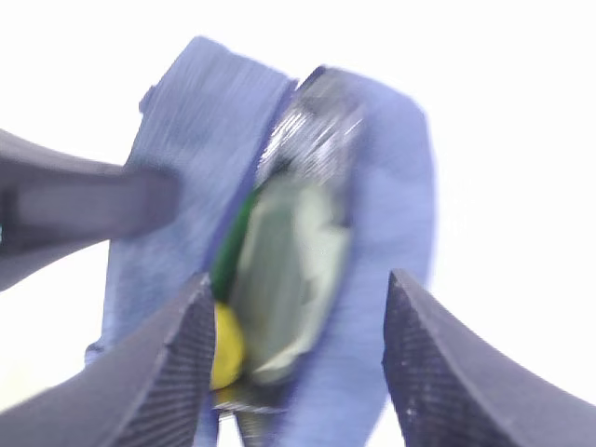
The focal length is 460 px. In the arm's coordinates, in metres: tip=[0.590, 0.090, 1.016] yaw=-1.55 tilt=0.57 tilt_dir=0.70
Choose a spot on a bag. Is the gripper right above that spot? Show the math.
Bag: at (383, 186)
Going straight down, the gripper lands at: (329, 284)
Offset right in the picture ≈ 0.018 m
Offset up in the picture ≈ 0.033 m
Picture right, in the arm's axes = (cos(yaw), sin(yaw)) = (cos(-1.55), sin(-1.55)) = (0.021, -1.000)
Picture up, in the arm's axes = (-sin(yaw), cos(yaw)) = (1.000, 0.021)
Move = offset right × picture right + offset up × picture up = 0.018 × (0.021, -1.000) + 0.033 × (1.000, 0.021) = (0.033, -0.017) m
New position = tip + move = (0.590, 0.090) + (0.033, -0.017) = (0.623, 0.073) m
Distance to move = √(0.033² + (-0.017)²) = 0.037 m
Lined up (within 0.02 m)? 0.037 ≥ 0.02, so no
